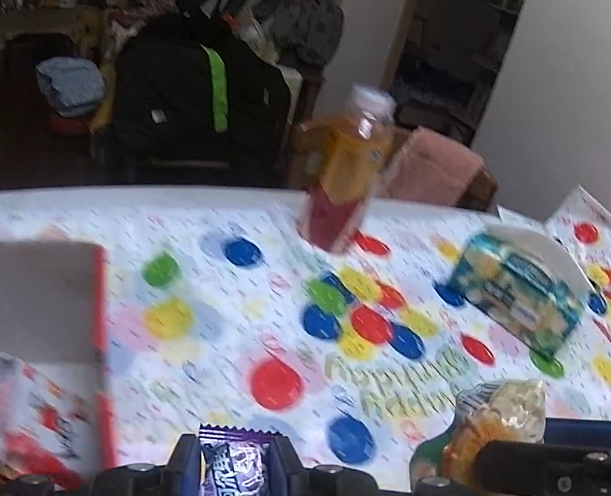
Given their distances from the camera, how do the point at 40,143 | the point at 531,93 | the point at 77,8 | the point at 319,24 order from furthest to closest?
the point at 77,8 > the point at 40,143 > the point at 319,24 > the point at 531,93

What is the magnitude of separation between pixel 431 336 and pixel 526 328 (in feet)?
0.43

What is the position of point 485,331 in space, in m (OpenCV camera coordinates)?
(0.200, 0.085, 0.516)

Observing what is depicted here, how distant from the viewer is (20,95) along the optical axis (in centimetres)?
267.1

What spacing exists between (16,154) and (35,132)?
28.3 cm

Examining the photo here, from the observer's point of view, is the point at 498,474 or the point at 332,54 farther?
the point at 332,54

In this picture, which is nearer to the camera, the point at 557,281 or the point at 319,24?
the point at 557,281

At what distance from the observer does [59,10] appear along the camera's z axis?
124.96 inches

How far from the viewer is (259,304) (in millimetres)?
448

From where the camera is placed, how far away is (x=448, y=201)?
3.211 feet

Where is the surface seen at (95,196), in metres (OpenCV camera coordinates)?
(-0.237, -0.065, 0.530)

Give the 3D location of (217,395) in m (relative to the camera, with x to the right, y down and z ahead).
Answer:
(-0.064, 0.108, 0.347)

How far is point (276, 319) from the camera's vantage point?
0.44 metres

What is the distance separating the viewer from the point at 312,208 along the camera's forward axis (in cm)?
54.5

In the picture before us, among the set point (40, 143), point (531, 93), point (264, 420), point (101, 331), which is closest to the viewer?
point (101, 331)

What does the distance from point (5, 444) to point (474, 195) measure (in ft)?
3.13

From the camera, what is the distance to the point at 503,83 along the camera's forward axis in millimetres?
1220

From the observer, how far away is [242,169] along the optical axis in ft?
6.64

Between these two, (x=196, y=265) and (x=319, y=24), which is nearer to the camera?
(x=196, y=265)

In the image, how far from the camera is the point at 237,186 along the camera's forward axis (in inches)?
81.76

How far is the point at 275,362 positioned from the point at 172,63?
161.3 centimetres

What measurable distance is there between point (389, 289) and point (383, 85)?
194.6 cm

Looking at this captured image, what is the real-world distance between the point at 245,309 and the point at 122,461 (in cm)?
19.0
